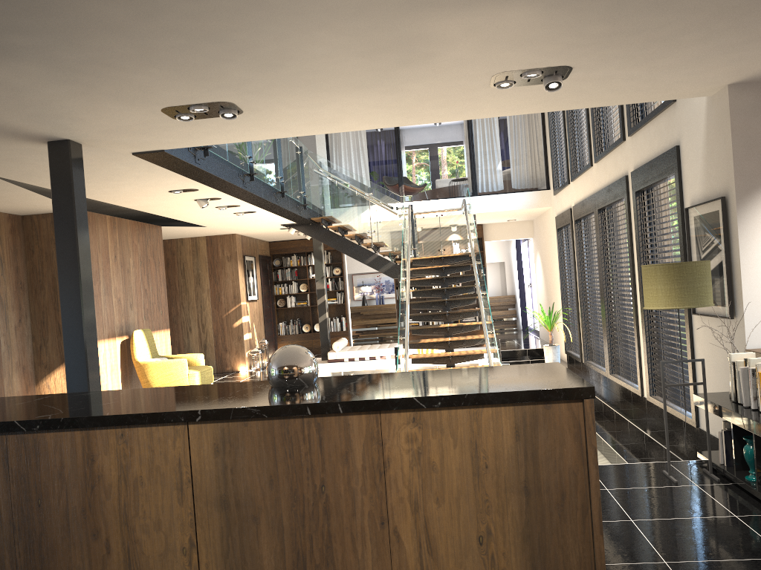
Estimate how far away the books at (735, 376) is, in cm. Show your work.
Edge pixels: (739, 351), (741, 404)
Actual size ≈ 35.1 cm
Size in the image = √((741 - 739)² + (404 - 351)²) = 53 px
Focal length ≈ 660 px
Distance = focal length · actual size / size in the image = 660 · 35.1 / 53 = 437.1 cm
